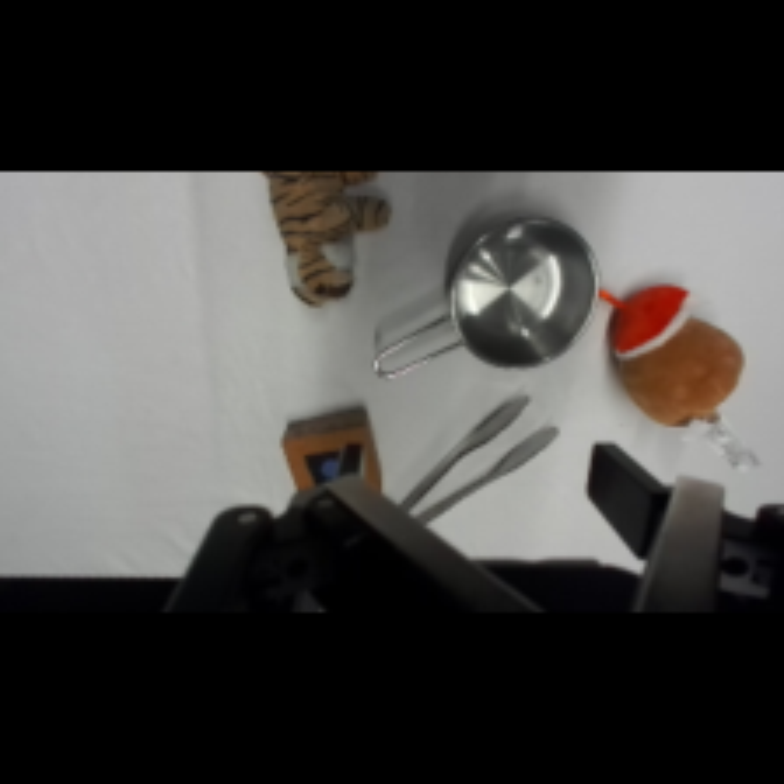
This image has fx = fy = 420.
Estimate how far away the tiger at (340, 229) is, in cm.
37.4
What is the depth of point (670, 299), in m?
0.407
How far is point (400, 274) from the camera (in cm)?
42.0
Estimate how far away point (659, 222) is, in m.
0.413
